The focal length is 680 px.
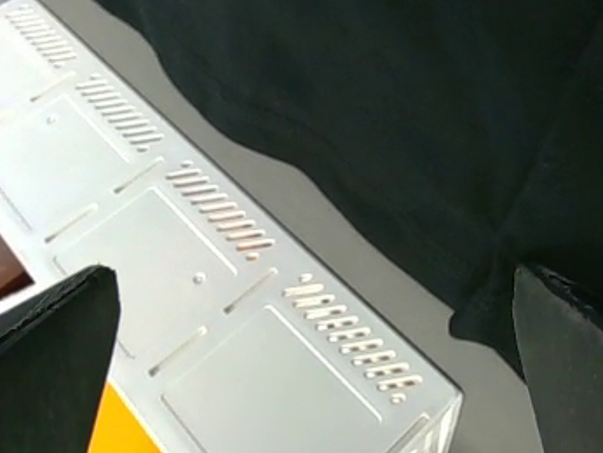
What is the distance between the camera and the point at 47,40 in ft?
1.185

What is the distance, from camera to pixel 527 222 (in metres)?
0.133

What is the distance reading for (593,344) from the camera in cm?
10.5

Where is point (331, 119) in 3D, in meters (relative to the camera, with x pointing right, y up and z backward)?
(0.008, 0.027, -0.172)

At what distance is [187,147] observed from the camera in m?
0.312

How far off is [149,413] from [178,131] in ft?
0.433

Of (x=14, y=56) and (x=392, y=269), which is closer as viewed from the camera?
(x=392, y=269)

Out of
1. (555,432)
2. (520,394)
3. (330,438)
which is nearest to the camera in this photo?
(555,432)

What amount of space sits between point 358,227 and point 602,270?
0.080 metres

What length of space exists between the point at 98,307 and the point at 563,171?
92mm

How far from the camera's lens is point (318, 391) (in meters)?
0.245

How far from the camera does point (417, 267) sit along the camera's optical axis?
0.182 m

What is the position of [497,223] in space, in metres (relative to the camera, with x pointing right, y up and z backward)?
(0.042, 0.001, -0.144)

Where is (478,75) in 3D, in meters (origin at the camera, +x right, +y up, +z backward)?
(0.031, 0.027, -0.119)

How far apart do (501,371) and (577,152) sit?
107mm

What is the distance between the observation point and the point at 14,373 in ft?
0.331

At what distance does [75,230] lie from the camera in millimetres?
293

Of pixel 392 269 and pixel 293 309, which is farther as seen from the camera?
pixel 293 309

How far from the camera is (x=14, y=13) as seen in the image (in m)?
0.377

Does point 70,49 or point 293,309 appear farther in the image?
point 70,49

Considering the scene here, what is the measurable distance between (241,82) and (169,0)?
0.036 m

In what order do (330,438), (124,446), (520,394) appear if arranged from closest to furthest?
(520,394)
(330,438)
(124,446)

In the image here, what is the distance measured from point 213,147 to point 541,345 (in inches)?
7.47
